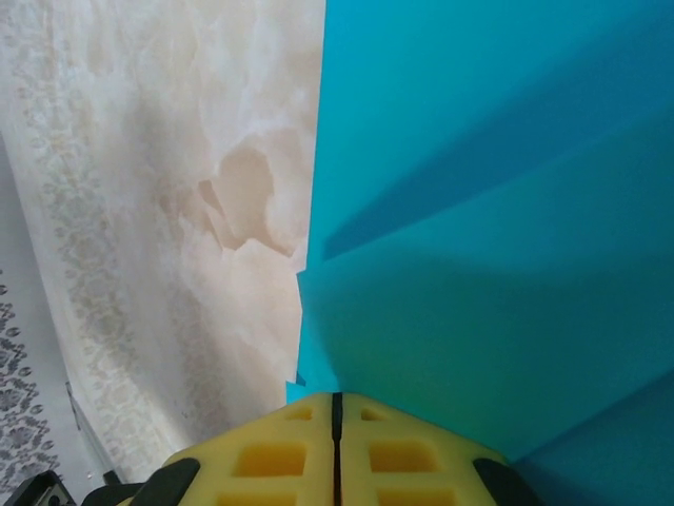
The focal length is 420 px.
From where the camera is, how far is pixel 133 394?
0.271m

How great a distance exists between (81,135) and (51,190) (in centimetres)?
13.6

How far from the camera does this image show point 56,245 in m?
0.362

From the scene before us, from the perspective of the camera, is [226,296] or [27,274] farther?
[27,274]

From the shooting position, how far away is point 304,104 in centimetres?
8.2

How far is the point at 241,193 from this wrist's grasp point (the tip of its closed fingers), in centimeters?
6.0

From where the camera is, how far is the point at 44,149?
0.979ft

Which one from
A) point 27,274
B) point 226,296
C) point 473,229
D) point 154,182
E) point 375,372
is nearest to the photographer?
point 473,229

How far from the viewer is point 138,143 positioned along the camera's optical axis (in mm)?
155

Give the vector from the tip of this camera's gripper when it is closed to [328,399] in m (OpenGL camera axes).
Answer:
(-0.003, 0.006, 0.008)

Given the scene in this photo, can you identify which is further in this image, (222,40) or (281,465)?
(222,40)

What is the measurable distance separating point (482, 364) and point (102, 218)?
0.721 feet

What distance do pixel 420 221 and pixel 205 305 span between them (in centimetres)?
10.0

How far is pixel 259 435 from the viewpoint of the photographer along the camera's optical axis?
0.070 m

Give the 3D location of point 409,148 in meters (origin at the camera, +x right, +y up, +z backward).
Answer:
(0.011, 0.017, -0.064)

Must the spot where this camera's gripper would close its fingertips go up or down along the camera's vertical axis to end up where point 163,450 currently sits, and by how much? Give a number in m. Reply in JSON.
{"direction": "down", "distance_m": 0.079}

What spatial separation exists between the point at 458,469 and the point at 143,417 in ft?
0.844

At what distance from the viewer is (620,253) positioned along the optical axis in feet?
0.152

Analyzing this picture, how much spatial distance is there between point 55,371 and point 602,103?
70.4 cm

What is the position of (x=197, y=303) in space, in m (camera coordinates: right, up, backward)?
(-0.050, -0.016, -0.149)

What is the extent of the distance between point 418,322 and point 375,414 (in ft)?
0.071

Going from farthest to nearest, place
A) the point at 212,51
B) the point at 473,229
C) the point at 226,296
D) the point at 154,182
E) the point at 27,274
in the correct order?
the point at 27,274 > the point at 154,182 > the point at 226,296 > the point at 212,51 > the point at 473,229

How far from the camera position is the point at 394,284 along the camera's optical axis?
73 mm

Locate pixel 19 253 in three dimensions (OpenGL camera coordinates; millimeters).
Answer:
(-409, 5, -527)

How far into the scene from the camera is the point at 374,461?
7.0 centimetres

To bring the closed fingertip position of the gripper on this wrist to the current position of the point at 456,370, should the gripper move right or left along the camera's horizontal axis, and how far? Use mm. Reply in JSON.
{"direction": "right", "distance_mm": 19}

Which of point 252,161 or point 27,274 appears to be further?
point 27,274
